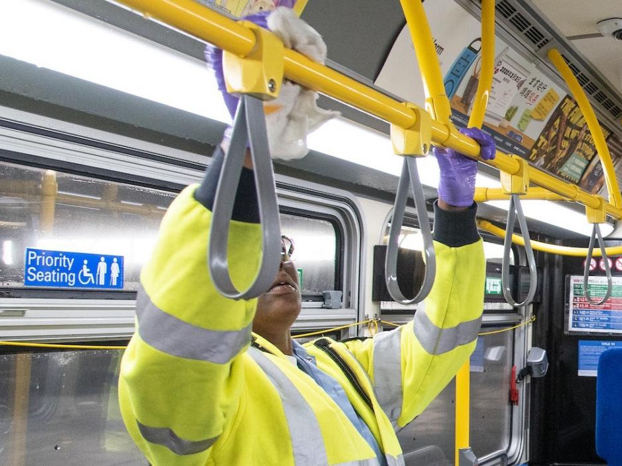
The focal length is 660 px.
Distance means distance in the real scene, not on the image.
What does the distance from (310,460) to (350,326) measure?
182 centimetres

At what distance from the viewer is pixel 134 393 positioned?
41.9 inches

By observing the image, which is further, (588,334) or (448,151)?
(588,334)

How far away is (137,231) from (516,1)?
1606mm

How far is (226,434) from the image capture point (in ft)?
4.57

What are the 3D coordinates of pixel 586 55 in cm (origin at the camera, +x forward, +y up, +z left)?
(281, 76, -118)

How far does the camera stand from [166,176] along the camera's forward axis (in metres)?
2.43

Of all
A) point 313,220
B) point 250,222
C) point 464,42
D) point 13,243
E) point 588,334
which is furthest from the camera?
point 588,334

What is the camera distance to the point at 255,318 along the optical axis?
6.20 feet

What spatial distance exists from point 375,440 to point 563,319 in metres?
4.21

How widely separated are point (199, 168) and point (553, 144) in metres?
2.39

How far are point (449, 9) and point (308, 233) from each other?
124 cm

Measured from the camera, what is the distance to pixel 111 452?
234 centimetres

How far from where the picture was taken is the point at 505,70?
3021mm

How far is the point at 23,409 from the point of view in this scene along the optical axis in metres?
2.07

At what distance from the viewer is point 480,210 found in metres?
4.26

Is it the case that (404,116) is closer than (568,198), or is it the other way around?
(404,116)

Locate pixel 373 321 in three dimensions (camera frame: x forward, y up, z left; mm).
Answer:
(3440, -461, -324)

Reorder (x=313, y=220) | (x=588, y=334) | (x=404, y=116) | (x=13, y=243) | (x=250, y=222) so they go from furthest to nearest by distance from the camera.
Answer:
(x=588, y=334)
(x=313, y=220)
(x=13, y=243)
(x=404, y=116)
(x=250, y=222)

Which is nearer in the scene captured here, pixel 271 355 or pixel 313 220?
pixel 271 355

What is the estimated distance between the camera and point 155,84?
1.81m

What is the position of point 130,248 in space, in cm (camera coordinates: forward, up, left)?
(239, -6, 64)

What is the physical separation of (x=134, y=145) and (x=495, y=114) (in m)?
1.88
